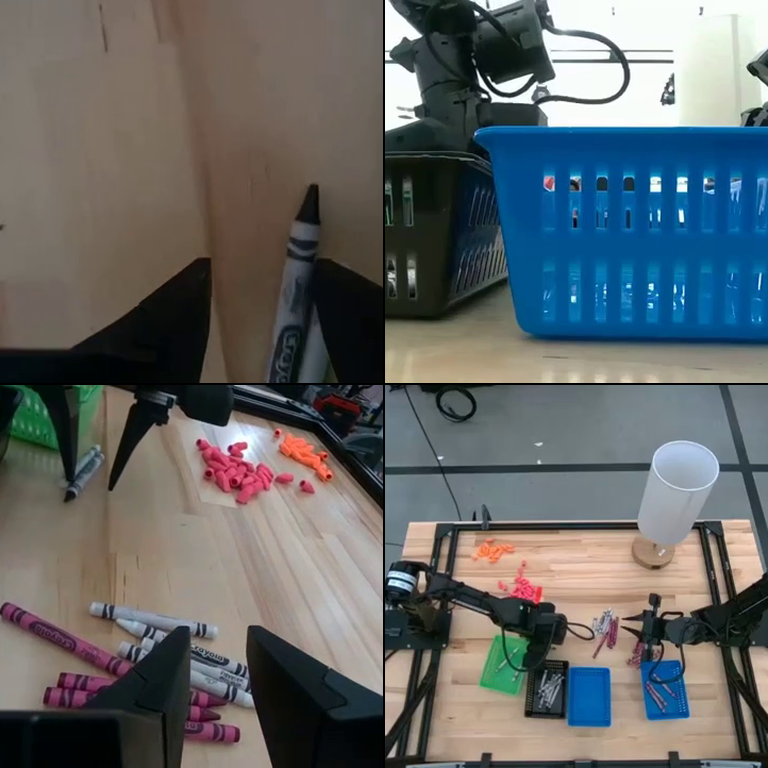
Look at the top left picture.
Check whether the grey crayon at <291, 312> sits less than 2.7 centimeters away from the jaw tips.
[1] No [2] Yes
2
